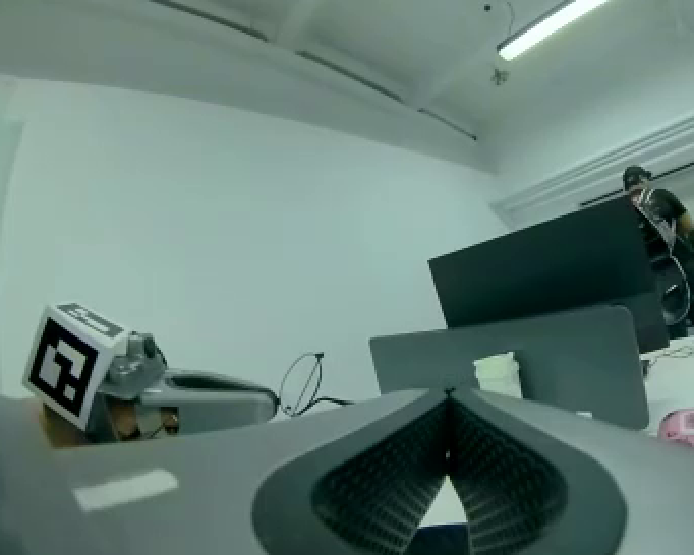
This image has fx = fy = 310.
Prompt: How far away from the viewer does the surface at (536, 57) sit in metres? Return JSON.
Response: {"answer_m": 2.19}

Prompt: How far away from the viewer does the surface at (310, 131) sit in metres? Return JSON.
Response: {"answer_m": 2.33}

Prompt: How far away from the viewer does the surface at (629, 200) sit in metres? Return JSON.
Response: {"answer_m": 0.44}

